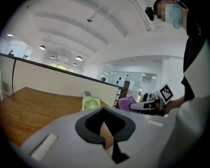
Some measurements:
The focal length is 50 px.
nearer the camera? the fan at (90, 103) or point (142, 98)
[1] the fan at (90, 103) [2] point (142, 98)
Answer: [1] the fan at (90, 103)
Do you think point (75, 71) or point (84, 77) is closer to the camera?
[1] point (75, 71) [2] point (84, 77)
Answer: [2] point (84, 77)
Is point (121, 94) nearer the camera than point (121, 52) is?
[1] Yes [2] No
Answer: [1] Yes
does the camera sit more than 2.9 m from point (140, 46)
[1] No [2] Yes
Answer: [1] No
